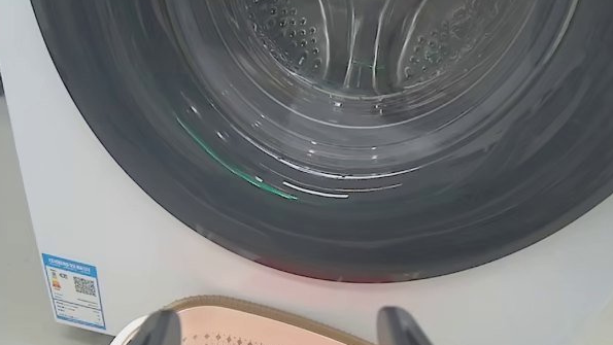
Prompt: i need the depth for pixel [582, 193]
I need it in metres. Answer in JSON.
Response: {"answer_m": 0.373}

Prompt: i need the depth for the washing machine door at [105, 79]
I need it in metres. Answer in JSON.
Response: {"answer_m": 0.404}

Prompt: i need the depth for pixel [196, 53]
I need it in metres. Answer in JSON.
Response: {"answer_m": 0.420}

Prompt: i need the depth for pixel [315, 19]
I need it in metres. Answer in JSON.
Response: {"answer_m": 0.428}

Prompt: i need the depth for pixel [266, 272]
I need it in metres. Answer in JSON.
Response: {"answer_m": 0.510}

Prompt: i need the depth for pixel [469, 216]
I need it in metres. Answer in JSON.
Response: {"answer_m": 0.401}

